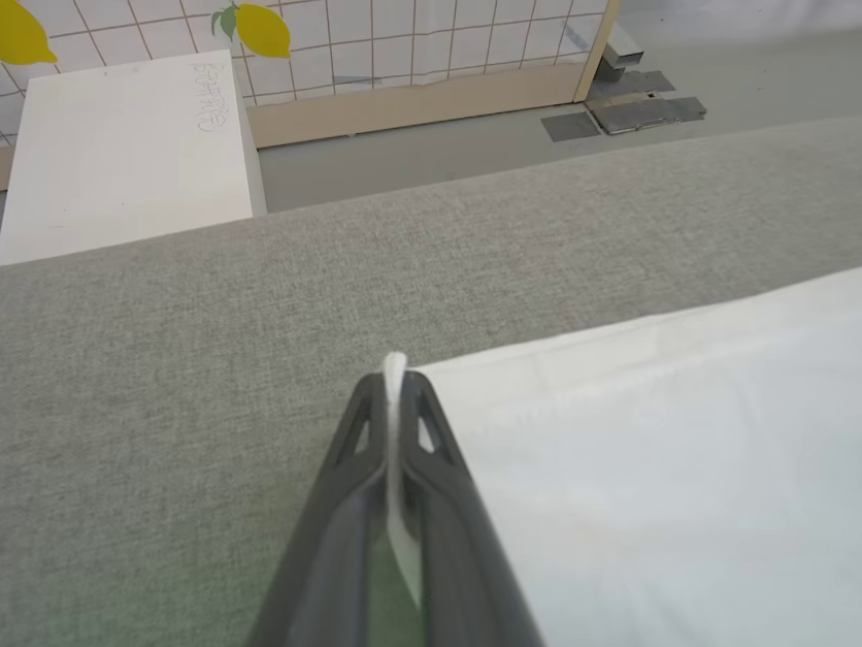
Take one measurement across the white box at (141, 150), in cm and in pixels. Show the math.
True size ≈ 23.0 cm
Opposite edges: (11, 172), (251, 132)
Size in the image = √((251 − 11)² + (172 − 132)²) = 243 px
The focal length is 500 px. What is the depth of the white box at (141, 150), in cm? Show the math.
Distance from the camera = focal length × true size / size in the image = 500 × 23.0 / 243 = 47.3 cm
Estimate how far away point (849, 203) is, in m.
0.150
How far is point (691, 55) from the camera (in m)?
0.802
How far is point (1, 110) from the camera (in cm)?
54.8
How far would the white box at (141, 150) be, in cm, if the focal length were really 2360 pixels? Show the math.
Distance from the camera = focal length × true size / size in the image = 2360 × 23.0 / 243 = 223.4 cm
